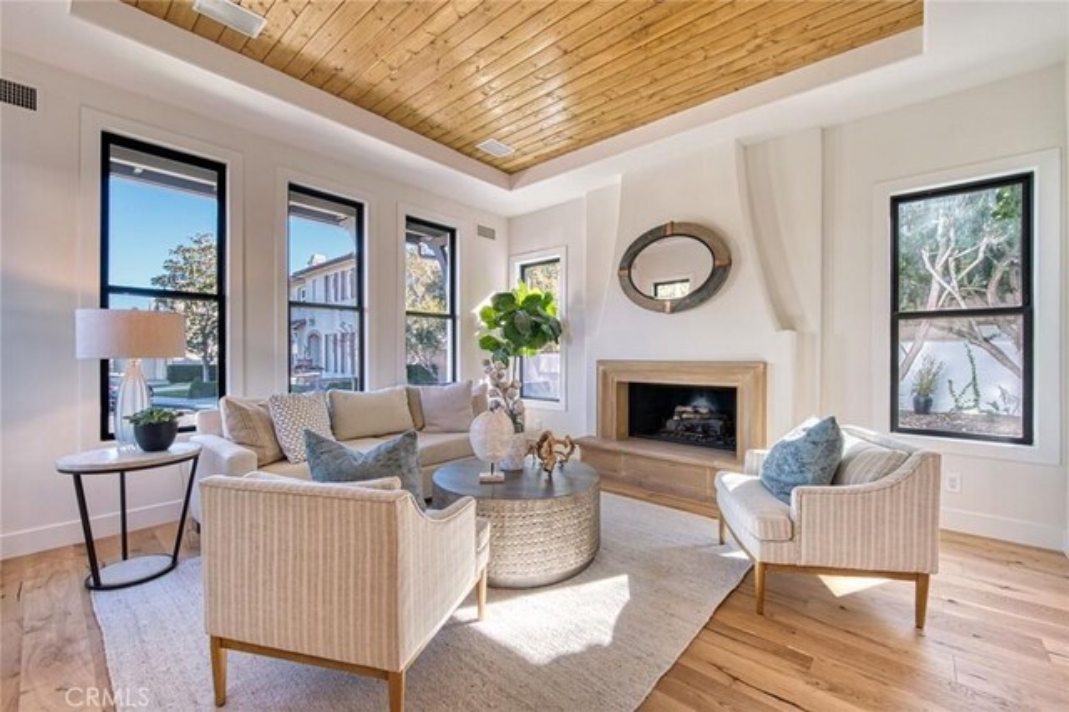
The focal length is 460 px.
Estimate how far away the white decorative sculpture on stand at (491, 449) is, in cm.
243.2
